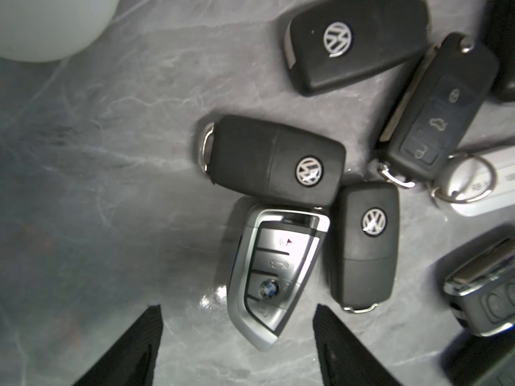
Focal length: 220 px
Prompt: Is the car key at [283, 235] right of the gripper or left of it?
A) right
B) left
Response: A

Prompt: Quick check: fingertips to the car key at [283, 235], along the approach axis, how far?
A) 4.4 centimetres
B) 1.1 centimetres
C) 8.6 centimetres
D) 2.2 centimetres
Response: D

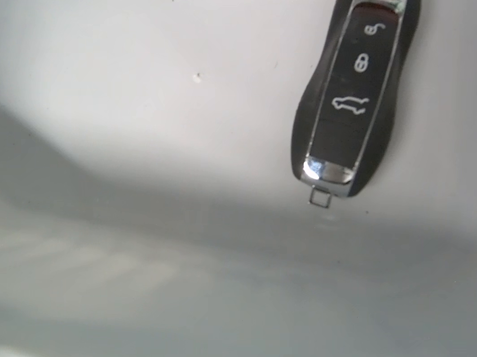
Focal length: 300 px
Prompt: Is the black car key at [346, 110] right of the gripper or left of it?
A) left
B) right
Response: B

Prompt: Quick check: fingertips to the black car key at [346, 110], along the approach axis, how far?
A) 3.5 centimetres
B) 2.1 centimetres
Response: A

